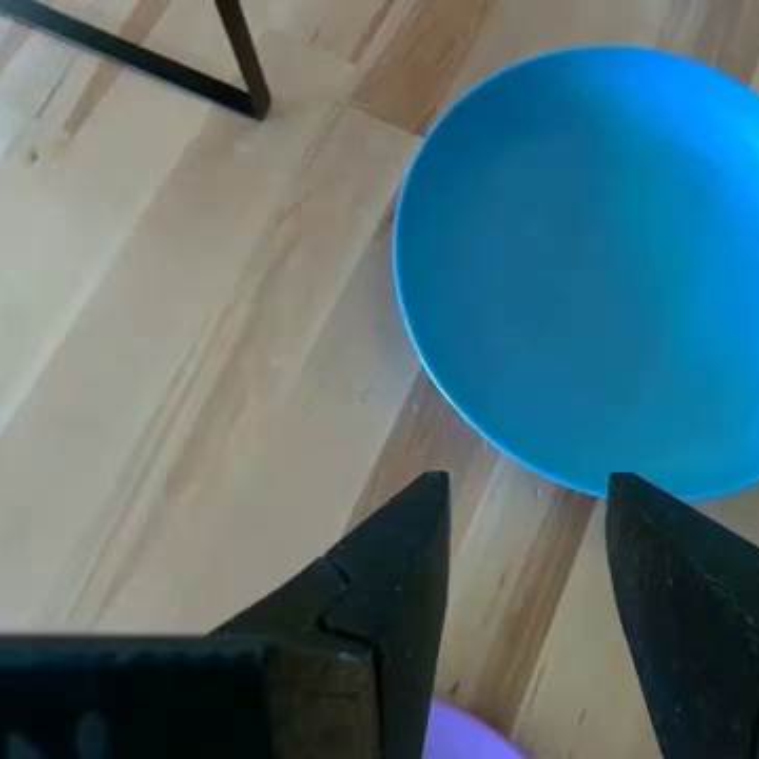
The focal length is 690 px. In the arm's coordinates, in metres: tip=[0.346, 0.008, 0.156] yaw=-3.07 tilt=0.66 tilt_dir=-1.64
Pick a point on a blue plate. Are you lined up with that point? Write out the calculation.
Blue plate: pixel (635, 285)
Going straight down, the gripper lands at: (457, 562)
Error right in the picture ≈ 0.078 m
Error up in the picture ≈ 0.117 m
Picture right, in the arm's axes = (cos(yaw), sin(yaw)) = (cos(-3.07), sin(-3.07)) = (-0.997, -0.072)
Picture up, in the arm's axes = (-sin(yaw), cos(yaw)) = (0.072, -0.997)
Move = error right × picture right + error up × picture up = 0.078 × (-0.997, -0.072) + 0.117 × (0.072, -0.997) = (-0.069, -0.122) m
Target = tip + move = (0.346, 0.008) + (-0.069, -0.122) = (0.277, -0.114) m
Distance to move = √((-0.069)² + (-0.122)²) = 0.140 m
Lined up (within 0.02 m)? 0.140 ≥ 0.02, so no
